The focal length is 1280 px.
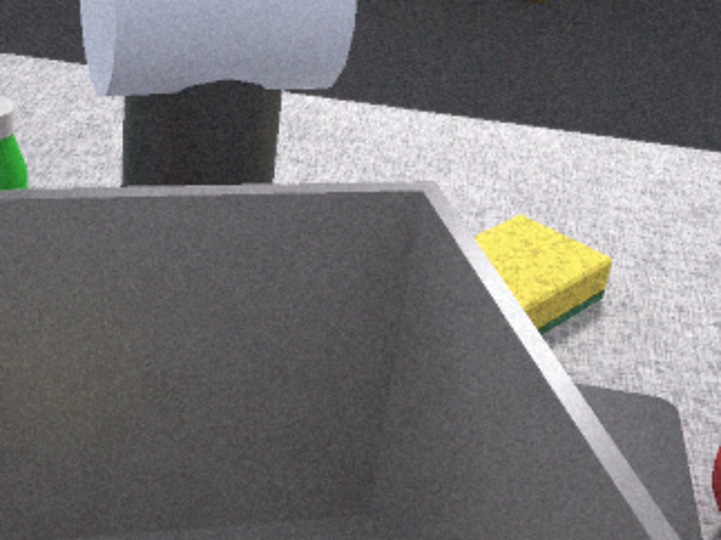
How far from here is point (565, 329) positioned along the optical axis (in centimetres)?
75.5

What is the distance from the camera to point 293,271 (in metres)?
0.51

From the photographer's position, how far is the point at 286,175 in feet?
2.89

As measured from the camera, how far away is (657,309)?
2.585 feet

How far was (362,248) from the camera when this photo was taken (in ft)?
1.67

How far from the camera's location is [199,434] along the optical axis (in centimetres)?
53.6

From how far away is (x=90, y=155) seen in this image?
872mm

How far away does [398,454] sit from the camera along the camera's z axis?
0.54m

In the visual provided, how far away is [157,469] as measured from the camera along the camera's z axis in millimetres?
540
